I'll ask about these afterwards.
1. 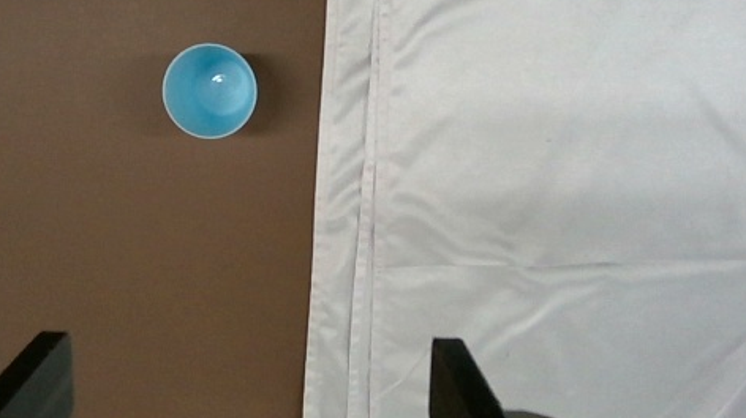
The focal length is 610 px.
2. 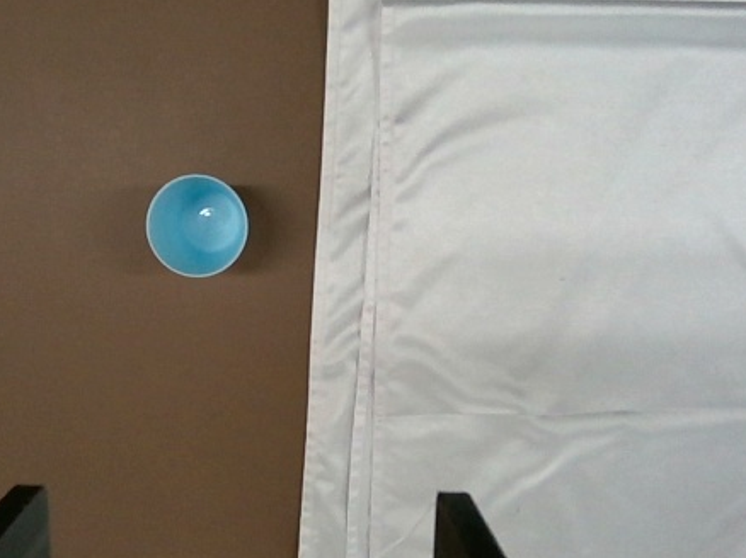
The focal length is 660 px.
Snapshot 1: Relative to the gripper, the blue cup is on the left.
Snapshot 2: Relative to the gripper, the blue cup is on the left.
